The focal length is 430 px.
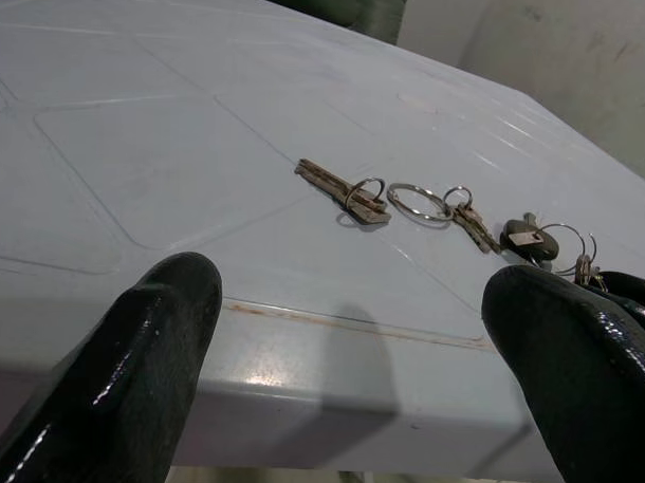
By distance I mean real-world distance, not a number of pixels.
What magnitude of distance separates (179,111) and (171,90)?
1.31 inches

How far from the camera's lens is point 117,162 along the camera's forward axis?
0.602 ft

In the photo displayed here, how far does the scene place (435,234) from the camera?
0.23 metres

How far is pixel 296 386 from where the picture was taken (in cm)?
12.3

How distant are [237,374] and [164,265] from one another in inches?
1.76

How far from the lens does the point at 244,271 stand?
0.15 m

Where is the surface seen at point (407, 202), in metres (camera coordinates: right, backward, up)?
(0.051, -0.254, 0.023)

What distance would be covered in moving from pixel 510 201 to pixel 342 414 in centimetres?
24.8

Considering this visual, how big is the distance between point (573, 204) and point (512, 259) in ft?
0.57

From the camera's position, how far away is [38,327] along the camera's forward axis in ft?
0.36

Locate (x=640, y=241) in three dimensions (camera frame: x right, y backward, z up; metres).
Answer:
(0.265, -0.350, 0.000)

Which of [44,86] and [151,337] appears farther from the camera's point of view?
[44,86]

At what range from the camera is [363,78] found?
48.1 cm

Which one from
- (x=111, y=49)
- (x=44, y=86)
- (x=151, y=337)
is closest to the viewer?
(x=151, y=337)

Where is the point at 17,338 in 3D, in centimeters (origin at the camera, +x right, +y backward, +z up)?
(-7.5, -10.5, -2.4)

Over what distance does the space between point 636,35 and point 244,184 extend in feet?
3.92

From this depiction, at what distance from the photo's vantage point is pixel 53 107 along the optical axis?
0.663ft

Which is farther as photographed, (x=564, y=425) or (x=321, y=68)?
(x=321, y=68)

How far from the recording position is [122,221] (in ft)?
0.50

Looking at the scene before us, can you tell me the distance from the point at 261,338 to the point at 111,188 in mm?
88

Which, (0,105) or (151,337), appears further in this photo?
(0,105)

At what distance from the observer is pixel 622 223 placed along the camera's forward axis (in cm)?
37.5

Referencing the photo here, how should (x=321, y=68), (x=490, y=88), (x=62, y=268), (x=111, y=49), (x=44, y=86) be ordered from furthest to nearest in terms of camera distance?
(x=490, y=88)
(x=321, y=68)
(x=111, y=49)
(x=44, y=86)
(x=62, y=268)
